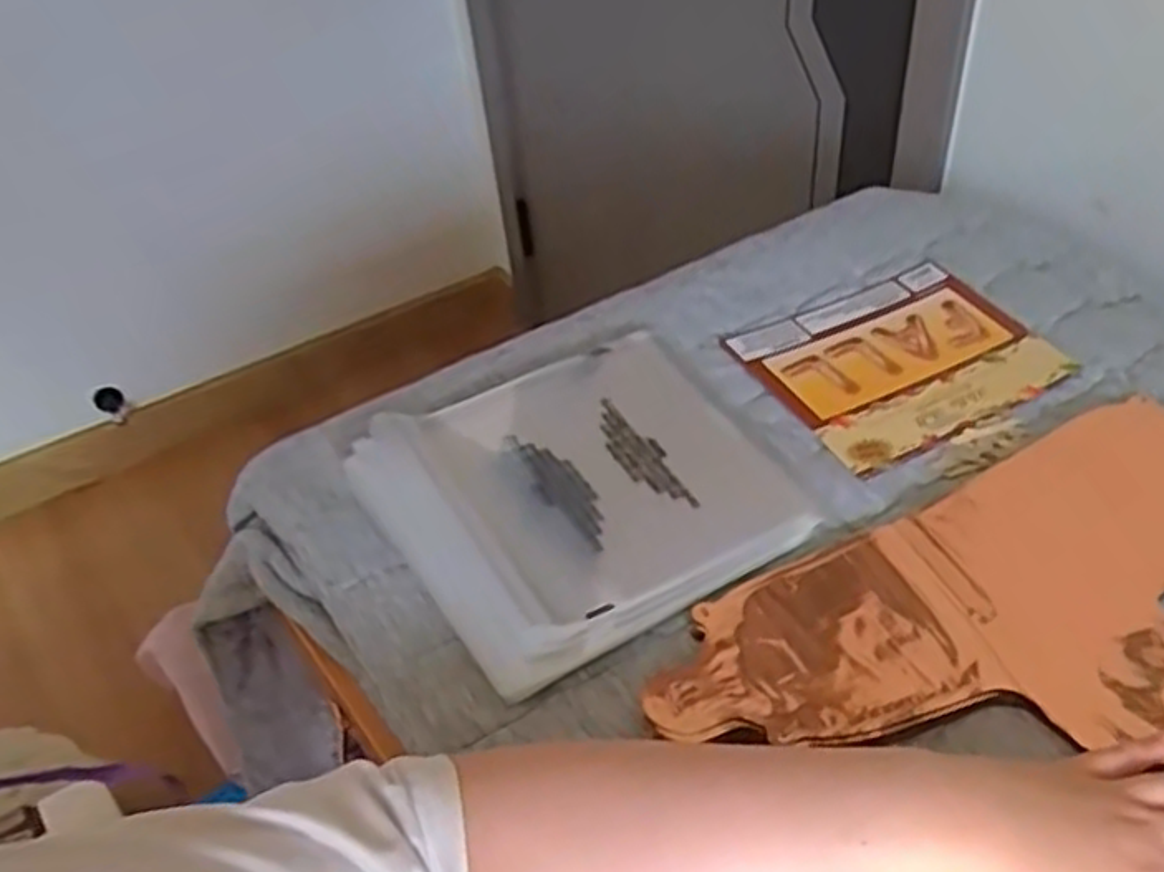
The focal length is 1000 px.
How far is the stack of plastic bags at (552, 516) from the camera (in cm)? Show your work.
Edges: (414, 573), (719, 406)
Physical size ~ 20.7 cm
Apparent size = sqrt((719 - 414)**2 + (573 - 406)**2) = 348 px
Distance from the camera = focal length * physical size / apparent size = 1000 * 20.7 / 348 = 59.5 cm
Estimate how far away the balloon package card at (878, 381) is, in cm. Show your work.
Edges: (723, 341), (1073, 368)
Physical size ~ 24.4 cm
Apparent size = sqrt((1073 - 723)**2 + (368 - 341)**2) = 351 px
Distance from the camera = focal length * physical size / apparent size = 1000 * 24.4 / 351 = 69.5 cm
